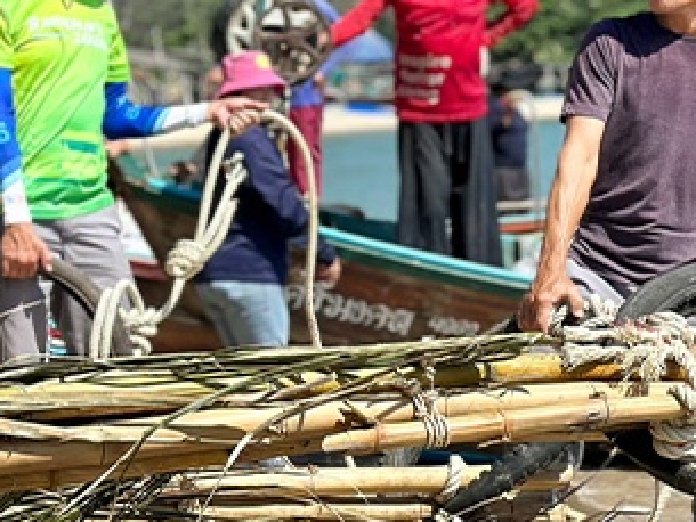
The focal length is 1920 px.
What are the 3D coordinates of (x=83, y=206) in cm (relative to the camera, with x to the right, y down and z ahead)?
(-84, -17, 617)

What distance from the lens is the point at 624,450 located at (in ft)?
13.3

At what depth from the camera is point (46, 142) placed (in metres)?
6.05

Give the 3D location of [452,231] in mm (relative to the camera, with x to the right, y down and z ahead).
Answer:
(568, -160, 10367)

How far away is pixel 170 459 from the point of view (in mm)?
3437

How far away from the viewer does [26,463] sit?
131 inches

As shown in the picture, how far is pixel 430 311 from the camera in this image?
9840 mm

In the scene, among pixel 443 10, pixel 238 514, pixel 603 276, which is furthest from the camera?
pixel 443 10

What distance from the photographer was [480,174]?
10.3 metres

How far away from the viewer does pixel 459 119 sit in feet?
33.0

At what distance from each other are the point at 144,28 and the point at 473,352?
6603cm

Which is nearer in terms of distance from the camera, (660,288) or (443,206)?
(660,288)

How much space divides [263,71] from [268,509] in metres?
3.34

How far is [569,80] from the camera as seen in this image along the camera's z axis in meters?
5.26

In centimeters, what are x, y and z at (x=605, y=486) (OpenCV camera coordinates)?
(122, 107, 909)

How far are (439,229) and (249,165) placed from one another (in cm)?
340

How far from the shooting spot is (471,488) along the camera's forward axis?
4302 millimetres

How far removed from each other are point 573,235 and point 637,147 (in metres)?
0.31

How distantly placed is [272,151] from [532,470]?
3.06 metres

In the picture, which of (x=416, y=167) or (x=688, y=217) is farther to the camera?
(x=416, y=167)

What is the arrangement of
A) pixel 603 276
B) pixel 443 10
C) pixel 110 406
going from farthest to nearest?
pixel 443 10 → pixel 603 276 → pixel 110 406

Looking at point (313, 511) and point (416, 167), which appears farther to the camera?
point (416, 167)

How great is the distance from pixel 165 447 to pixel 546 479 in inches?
48.8
